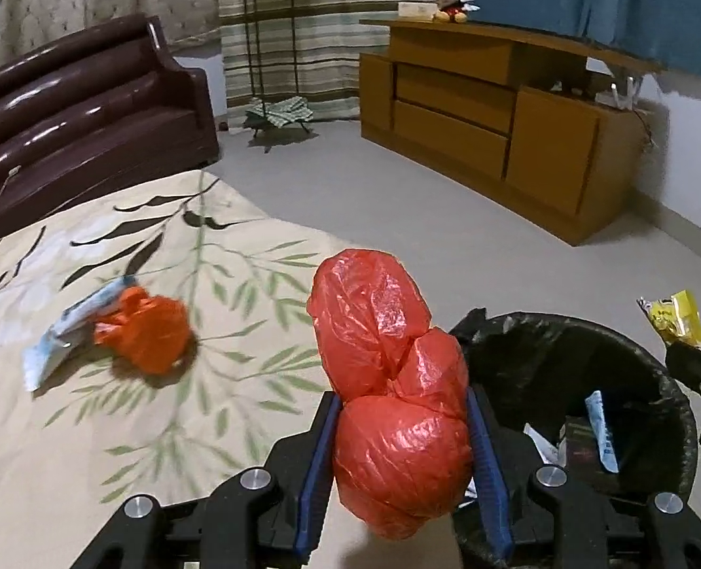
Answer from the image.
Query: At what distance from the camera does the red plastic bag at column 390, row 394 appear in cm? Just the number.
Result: 10.7
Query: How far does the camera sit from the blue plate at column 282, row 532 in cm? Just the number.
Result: No blue plate visible
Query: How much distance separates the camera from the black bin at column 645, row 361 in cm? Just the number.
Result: 28.6
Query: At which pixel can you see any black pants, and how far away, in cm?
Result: No black pants visible
